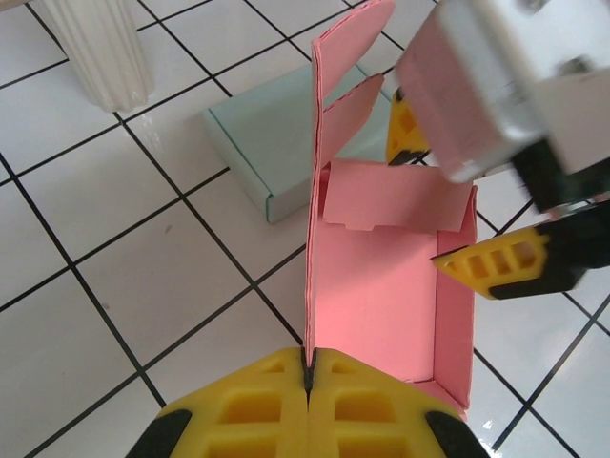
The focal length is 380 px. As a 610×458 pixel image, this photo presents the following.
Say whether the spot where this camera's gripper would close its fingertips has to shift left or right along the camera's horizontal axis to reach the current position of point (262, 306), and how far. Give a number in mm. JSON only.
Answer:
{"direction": "left", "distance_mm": 33}

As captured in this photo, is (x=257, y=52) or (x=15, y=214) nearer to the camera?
(x=15, y=214)

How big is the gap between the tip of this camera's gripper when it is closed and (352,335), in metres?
0.186

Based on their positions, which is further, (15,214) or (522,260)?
(15,214)

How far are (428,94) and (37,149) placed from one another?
1.152 ft

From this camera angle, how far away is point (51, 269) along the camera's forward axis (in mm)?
286

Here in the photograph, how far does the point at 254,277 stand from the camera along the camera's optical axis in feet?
0.982

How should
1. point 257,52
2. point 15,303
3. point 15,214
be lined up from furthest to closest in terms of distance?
1. point 257,52
2. point 15,214
3. point 15,303

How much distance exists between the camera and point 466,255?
175mm

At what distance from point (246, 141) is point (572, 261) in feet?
0.771

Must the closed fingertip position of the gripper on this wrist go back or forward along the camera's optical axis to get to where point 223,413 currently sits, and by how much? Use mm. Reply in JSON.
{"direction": "back", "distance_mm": 27}

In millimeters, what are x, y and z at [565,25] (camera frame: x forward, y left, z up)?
(89, -62, 49)

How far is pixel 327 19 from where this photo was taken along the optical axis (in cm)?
43.6

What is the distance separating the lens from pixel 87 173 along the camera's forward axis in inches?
12.71

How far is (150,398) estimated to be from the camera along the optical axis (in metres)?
0.256

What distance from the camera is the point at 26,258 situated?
0.288 meters

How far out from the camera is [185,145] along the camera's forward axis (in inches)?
13.56

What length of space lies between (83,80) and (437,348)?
36.3 centimetres

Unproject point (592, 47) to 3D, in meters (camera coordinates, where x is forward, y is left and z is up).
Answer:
(0.090, -0.069, 0.044)

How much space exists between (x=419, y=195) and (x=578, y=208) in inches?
4.29

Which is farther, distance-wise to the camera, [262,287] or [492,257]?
[262,287]

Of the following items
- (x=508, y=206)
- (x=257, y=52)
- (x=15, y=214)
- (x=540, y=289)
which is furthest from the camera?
(x=257, y=52)

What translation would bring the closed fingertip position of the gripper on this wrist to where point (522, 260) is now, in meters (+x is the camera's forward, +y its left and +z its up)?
(0.060, -0.089, 0.022)

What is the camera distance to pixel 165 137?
1.134ft

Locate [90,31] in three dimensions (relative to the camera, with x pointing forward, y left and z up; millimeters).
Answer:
(275, 157, 147)

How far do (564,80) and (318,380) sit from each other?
83 mm

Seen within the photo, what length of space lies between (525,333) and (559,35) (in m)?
0.276
